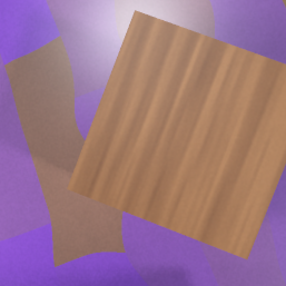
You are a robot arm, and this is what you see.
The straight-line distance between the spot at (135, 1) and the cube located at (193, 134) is 2.2in.
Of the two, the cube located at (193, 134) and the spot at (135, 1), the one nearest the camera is the cube located at (193, 134).
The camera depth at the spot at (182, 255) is 5.3in.
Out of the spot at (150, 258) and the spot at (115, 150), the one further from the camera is the spot at (150, 258).
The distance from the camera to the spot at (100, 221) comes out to 5.3in.
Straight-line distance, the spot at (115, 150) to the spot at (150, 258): 2.0in.
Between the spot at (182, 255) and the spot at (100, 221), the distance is 1.0in.
